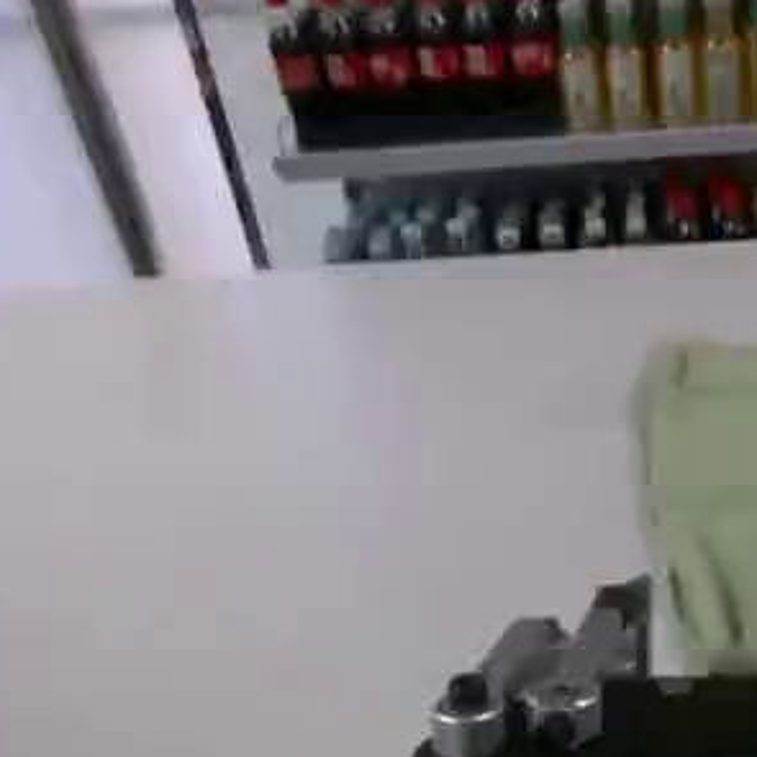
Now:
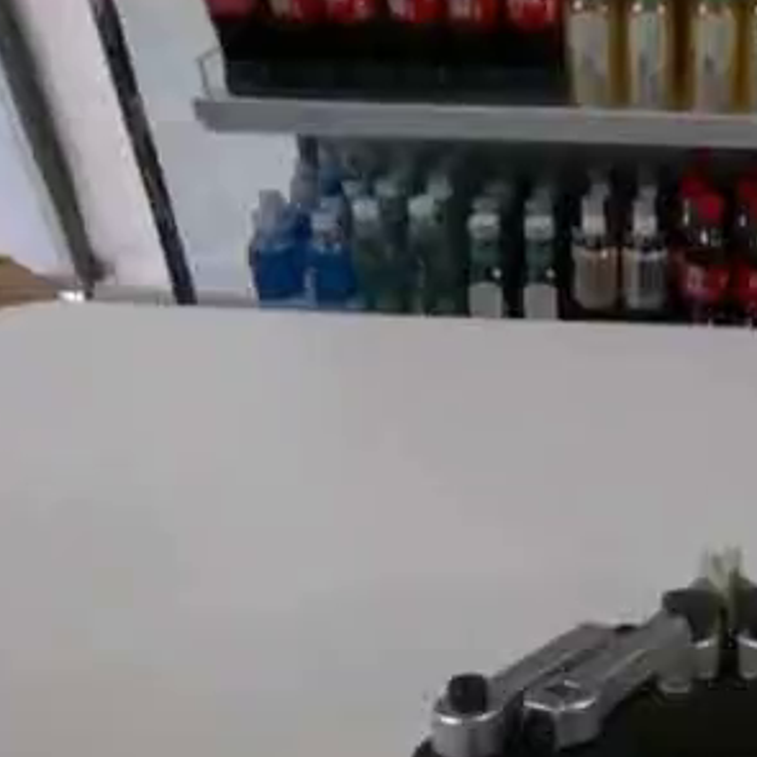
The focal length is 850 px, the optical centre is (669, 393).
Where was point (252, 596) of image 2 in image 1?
[446, 368]
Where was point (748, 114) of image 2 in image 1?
[709, 126]
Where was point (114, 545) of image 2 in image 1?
[368, 359]
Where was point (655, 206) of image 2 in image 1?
[643, 208]
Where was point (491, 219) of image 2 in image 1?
[512, 231]
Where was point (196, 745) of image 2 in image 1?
[440, 411]
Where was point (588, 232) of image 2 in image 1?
[591, 232]
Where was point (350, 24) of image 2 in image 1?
[392, 88]
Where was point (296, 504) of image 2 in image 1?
[454, 337]
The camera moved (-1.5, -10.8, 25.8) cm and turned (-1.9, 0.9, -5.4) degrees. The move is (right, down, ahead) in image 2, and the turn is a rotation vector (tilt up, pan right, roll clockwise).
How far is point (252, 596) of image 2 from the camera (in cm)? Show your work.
Same point in image 1: (446, 368)
Lens distortion: small
Without the rotation = (446, 368) rotated by (1.9, -0.9, 5.4) degrees = (436, 318)
Shift in y = 318 − 596 = -278 px
Pixels from centre = 318 − 393 = -75 px
Depth = (focal length × move down − pixels from centre × move ahead) ÷ shift = (850 × (-10.8) − (-75) × 25.8) ÷ (-278) = (-9180 − (-1935)) ÷ (-278) = -7245 ÷ (-278) = 26.1 cm
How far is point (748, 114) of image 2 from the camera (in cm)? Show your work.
Same point in image 1: (709, 126)
Lens distortion: small
Without the rotation = (709, 126) rotated by (1.9, -0.9, 5.4) degrees = (723, 99)
Shift in x = 723 − 748 = -25 px
Pixels from centre = 723 − 669 = 54 px
Depth = (focal length × move right − pixels from centre × move ahead) ÷ shift = (850 × (-1.5) − 54 × 25.8) ÷ (-25) = (-1275 − 1393.2) ÷ (-25) = -2668.2 ÷ (-25) = 106.7 cm
